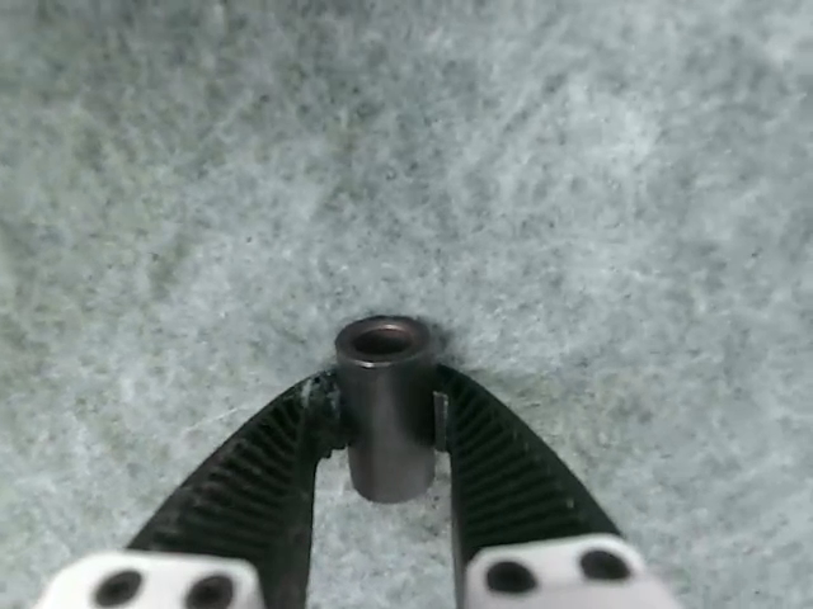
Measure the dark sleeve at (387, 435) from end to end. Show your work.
Real size ≈ 3.9 cm
Edges: (383, 316), (390, 502)
Apparent size = √((390 - 383)² + (502 - 316)²) = 186 px
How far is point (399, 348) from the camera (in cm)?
10.9
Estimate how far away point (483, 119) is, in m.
0.094
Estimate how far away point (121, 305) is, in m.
0.110
